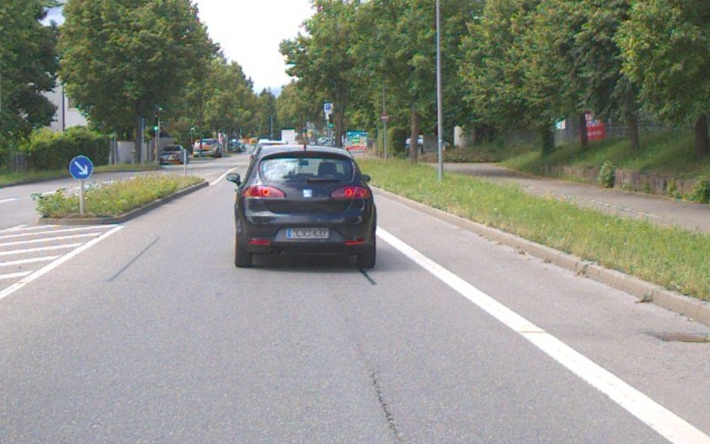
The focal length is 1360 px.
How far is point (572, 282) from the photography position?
47.9 ft

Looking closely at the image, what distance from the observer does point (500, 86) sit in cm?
5862

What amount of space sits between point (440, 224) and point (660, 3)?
38.8 ft

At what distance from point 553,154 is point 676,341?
54.4 metres

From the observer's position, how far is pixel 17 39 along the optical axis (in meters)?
59.4

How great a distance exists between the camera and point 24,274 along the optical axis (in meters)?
15.1

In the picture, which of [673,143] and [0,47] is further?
[0,47]

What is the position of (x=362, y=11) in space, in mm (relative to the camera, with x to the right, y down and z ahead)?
(333, -9440, 63375)

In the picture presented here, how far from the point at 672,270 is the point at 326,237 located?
395 centimetres

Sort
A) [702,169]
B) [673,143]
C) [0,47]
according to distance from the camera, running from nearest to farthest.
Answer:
[702,169]
[673,143]
[0,47]

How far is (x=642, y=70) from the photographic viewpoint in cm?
3413

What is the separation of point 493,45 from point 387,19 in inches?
234

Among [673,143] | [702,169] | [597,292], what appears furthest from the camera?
[673,143]

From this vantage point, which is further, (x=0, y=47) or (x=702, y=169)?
(x=0, y=47)

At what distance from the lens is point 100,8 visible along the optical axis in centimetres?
7821

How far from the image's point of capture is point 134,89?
77217 millimetres

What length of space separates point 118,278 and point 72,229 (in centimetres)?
800

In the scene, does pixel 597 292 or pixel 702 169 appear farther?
pixel 702 169

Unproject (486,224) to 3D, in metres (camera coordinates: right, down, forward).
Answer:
(2.19, 0.03, 22.83)

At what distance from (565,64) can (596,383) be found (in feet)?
116

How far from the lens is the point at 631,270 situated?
1463 centimetres

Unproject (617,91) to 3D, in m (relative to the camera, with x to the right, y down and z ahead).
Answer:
(7.92, -3.79, 41.40)

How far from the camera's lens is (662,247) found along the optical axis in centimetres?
1495
